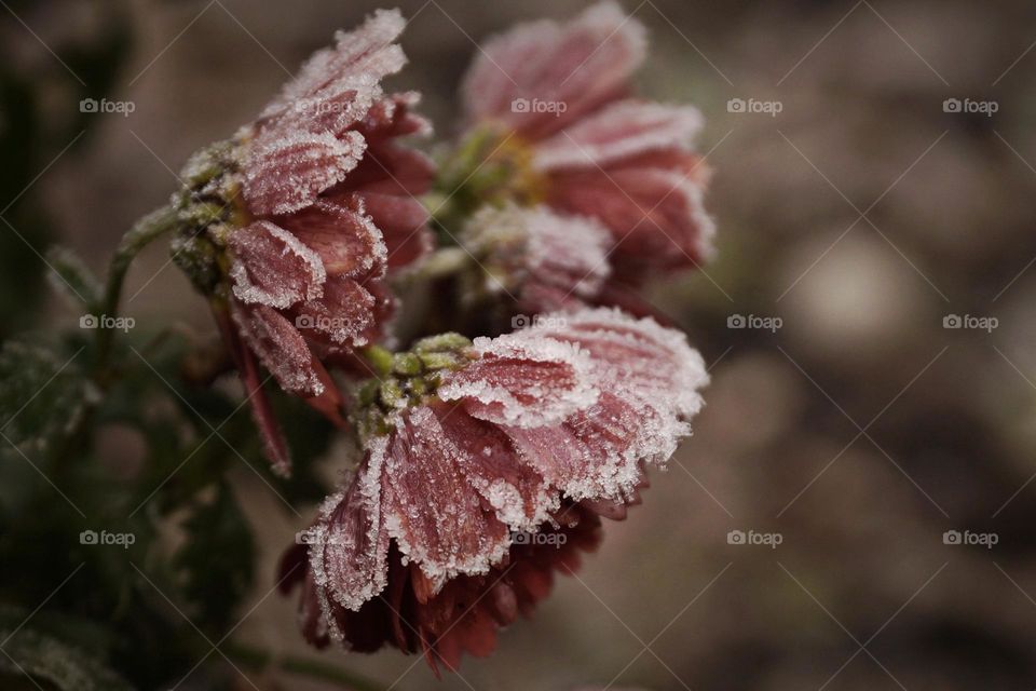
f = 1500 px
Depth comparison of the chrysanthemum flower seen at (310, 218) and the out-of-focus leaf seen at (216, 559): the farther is the out-of-focus leaf.
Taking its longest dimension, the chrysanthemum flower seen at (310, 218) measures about four centimetres.
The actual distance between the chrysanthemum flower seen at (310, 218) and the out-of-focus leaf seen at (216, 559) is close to five centimetres.
